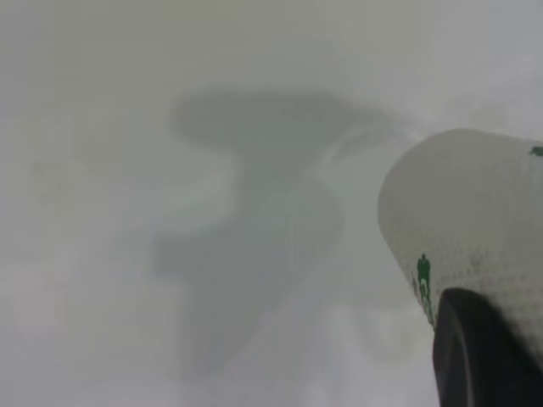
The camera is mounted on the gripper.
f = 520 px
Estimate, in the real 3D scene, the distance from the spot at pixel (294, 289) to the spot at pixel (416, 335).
7.6 cm
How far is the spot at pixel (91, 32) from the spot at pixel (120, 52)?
1.9 cm
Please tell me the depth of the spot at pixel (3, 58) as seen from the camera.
29.4 cm
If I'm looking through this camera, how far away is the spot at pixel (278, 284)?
30.2 cm
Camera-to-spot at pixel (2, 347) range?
30.0 cm
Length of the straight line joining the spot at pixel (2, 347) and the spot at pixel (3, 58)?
16.4 cm
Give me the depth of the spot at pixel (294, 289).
30.3 cm
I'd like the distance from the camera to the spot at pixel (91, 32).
29.4 cm
